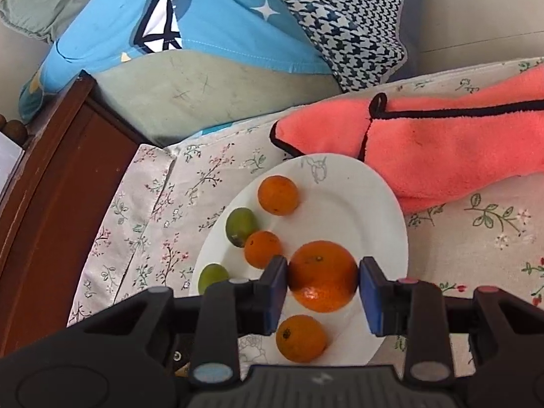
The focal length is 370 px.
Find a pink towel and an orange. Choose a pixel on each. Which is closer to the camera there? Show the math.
Pink towel: pixel (437, 150), depth ~ 23.3 cm
Orange: pixel (321, 270), depth ~ 12.8 cm
Depths: 12.8 < 23.3
Closer: orange
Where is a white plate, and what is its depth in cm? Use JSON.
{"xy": [349, 208], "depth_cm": 26.8}
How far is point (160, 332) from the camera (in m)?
0.071
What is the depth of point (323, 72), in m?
0.402
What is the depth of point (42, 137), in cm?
37.1
